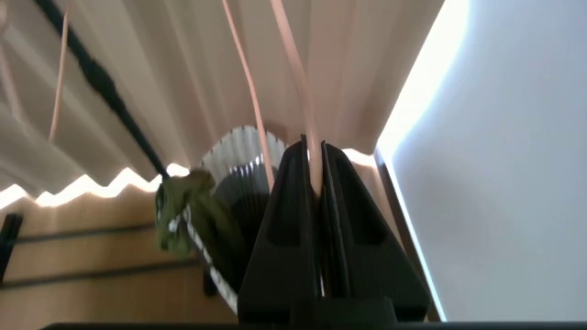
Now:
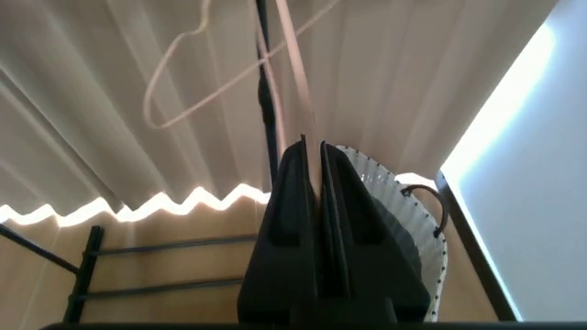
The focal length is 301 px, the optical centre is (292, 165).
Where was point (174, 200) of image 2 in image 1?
[99, 182]
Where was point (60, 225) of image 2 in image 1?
out of view
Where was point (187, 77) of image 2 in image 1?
[64, 54]
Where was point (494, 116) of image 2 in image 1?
[422, 89]
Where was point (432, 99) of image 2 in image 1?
[361, 70]
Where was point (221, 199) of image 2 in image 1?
[150, 180]
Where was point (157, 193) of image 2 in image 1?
[80, 176]
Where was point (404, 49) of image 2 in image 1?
[318, 16]
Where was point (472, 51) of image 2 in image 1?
[393, 18]
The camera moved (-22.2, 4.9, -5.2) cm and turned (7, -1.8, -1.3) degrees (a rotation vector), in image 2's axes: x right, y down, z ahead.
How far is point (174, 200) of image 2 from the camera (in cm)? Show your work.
Same point in image 1: (99, 182)
Lens distortion: small
With the camera's turn undone = (99, 182) rotated by (-7, 1.8, 1.3) degrees = (109, 214)
Shift in x = 109 - 174 = -65 px
Pixels from centre = 109 - 292 = -183 px
Depth = (focal length · move right - pixels from centre · move ahead) / shift = (301 · (-22.2) - (-183) · (-5.2)) / (-65) = (-6682.2 - 951.6) / (-65) = -7633.8 / (-65) = 117.4 cm
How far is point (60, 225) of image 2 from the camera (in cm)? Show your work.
Same point in image 1: out of view, so can't triangulate
Estimated depth ≈ 109.2 cm
